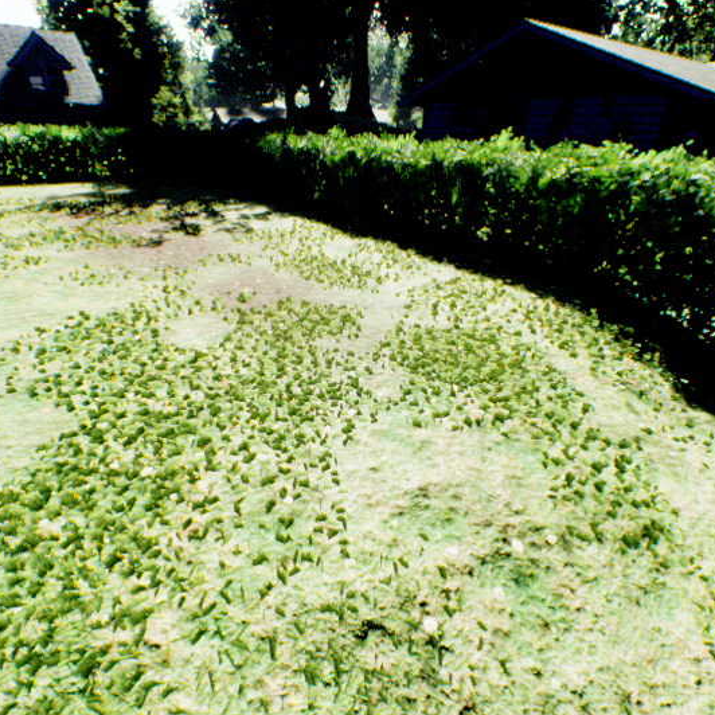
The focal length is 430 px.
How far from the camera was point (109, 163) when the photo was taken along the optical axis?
24833mm

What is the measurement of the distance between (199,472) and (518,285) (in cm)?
726

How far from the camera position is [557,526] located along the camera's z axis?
3670 mm

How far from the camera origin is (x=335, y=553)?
3121 mm

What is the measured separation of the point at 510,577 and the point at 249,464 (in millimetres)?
2375

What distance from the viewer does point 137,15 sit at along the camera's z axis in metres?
58.5

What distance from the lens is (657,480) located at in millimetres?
4497

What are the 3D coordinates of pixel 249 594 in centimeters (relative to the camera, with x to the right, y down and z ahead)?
(-72, 159, 279)

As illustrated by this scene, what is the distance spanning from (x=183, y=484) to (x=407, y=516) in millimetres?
1907

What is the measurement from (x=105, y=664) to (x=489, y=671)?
240 cm

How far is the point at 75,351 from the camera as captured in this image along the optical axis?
233 inches

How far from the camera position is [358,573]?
9.89ft

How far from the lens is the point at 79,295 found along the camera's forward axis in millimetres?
8248

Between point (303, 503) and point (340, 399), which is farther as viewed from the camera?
point (340, 399)

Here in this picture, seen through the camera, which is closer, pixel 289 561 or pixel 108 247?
pixel 289 561

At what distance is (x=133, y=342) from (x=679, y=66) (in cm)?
2159

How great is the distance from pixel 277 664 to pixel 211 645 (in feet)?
1.38

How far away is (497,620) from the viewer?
299cm

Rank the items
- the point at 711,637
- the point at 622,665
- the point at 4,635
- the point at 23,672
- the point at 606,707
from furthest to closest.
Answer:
the point at 711,637, the point at 622,665, the point at 606,707, the point at 4,635, the point at 23,672

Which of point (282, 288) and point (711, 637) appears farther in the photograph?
point (282, 288)

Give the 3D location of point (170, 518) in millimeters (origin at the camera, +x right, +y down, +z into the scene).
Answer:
(-1467, 1266, 3302)

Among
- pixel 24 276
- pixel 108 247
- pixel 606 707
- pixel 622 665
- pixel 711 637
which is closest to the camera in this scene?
pixel 606 707

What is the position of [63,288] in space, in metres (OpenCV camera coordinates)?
(-5.74, -1.33, 8.53)
